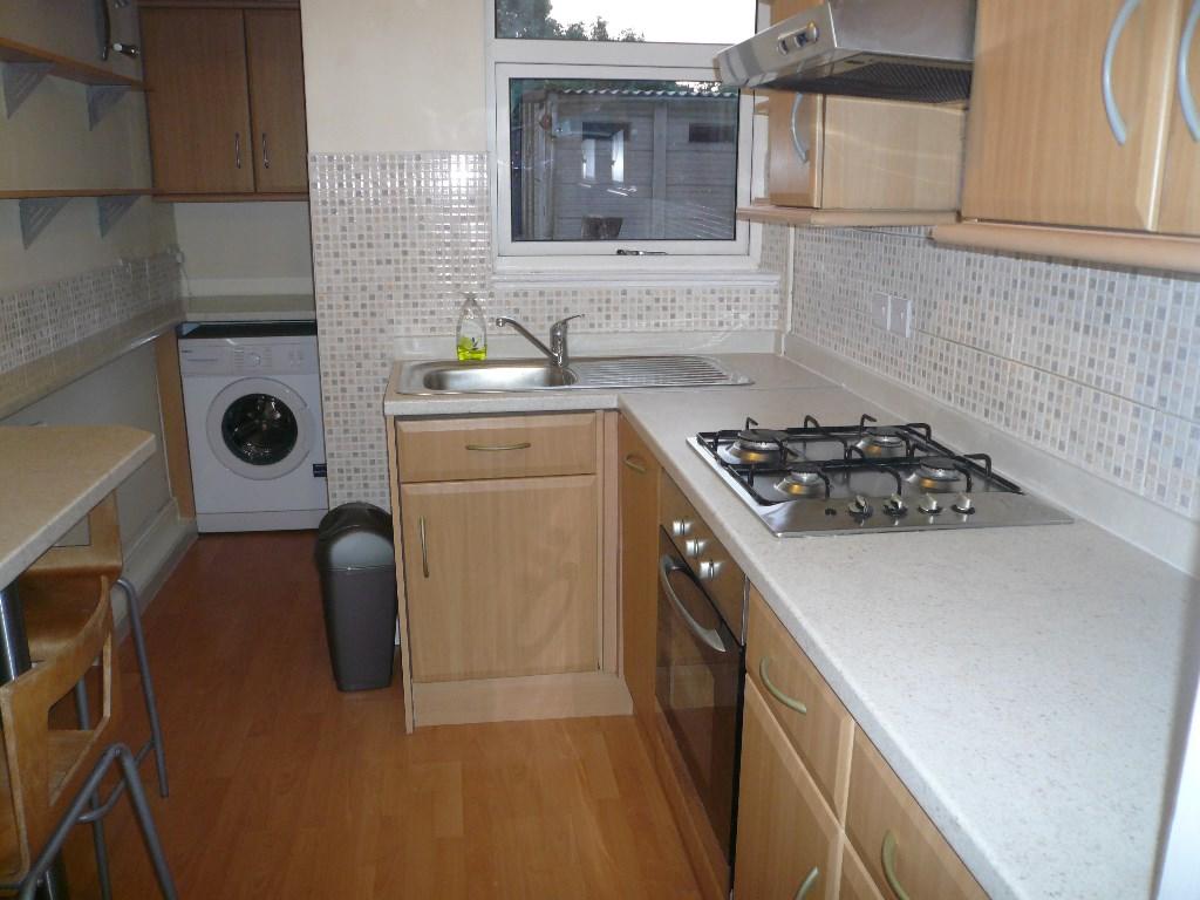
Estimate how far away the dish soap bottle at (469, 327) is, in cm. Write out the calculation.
Endpoints: (470, 293), (472, 361)
True size ≈ 19.7 cm
Size in pixels = √((472 − 470)² + (361 − 293)²) = 68 px
Focal length ≈ 970 px
Distance = focal length × true size / size in pixels = 970 × 19.7 / 68 = 281.0 cm
